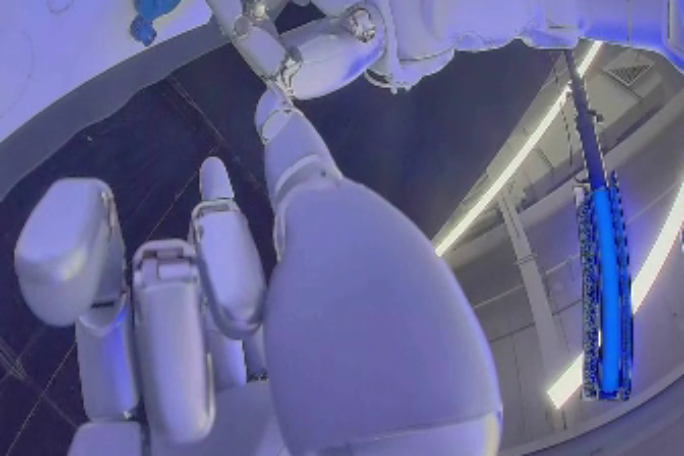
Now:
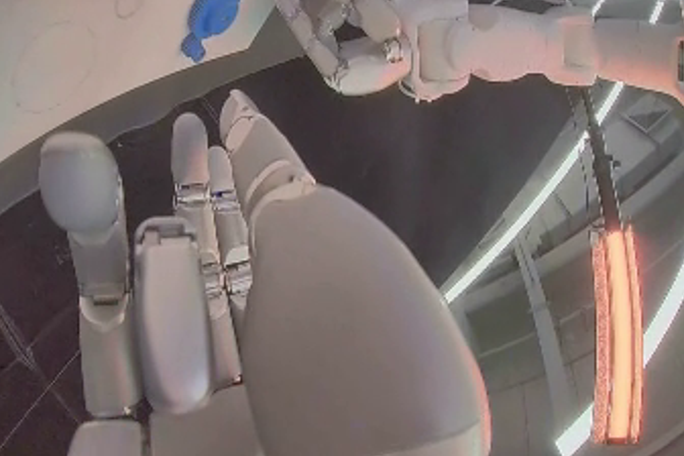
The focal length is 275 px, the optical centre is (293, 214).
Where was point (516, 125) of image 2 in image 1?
[495, 81]
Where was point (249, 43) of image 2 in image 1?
[208, 17]
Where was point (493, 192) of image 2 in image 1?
[475, 149]
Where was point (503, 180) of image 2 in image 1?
[484, 136]
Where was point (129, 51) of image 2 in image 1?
[72, 46]
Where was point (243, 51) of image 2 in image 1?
[202, 27]
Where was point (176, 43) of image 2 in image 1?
[123, 28]
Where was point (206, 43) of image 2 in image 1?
[157, 24]
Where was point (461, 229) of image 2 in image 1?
[443, 187]
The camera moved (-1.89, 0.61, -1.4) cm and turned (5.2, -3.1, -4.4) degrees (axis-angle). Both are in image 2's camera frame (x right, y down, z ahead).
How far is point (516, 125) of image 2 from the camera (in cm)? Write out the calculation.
In image 1: (495, 81)
Lens distortion: too large to triangulate
Depth ≈ 85.7 cm
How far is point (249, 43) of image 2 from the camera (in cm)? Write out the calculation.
In image 1: (208, 17)
Lens distortion: too large to triangulate
Depth ≈ 39.9 cm
